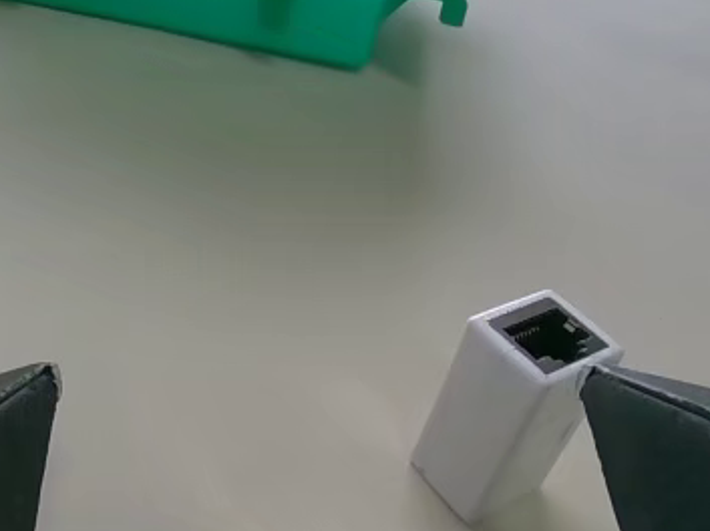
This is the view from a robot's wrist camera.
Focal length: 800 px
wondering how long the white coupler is 1.6 inches
